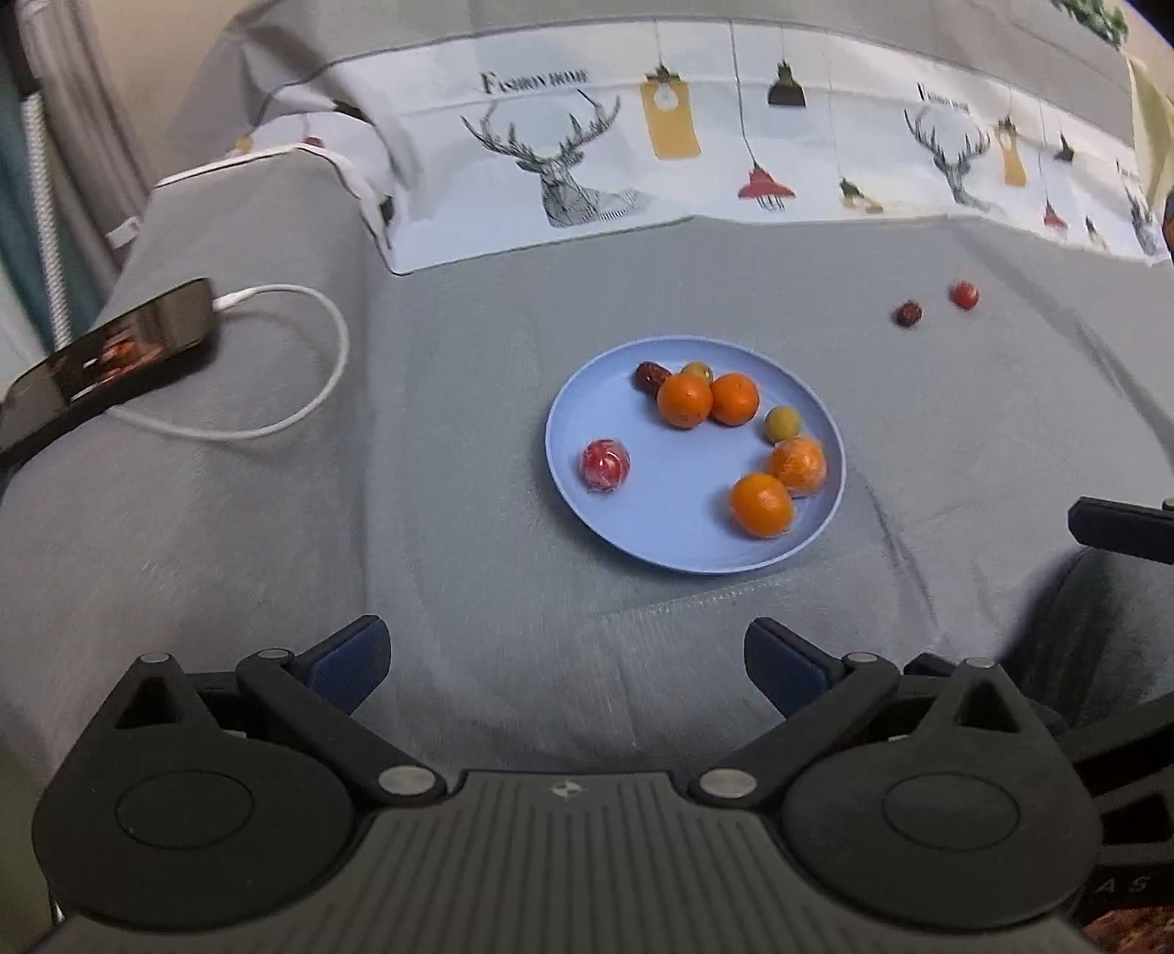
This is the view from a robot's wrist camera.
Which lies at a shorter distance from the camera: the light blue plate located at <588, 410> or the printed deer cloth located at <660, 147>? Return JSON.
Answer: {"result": "light blue plate"}
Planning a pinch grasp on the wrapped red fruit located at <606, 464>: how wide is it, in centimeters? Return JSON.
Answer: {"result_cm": 3.2}
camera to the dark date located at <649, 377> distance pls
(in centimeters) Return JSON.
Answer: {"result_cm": 38.5}
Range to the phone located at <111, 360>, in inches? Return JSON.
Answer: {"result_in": 8.2}
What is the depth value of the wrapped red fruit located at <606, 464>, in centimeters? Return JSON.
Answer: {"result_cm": 33.6}
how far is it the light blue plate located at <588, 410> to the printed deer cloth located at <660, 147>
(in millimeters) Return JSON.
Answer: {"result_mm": 415}
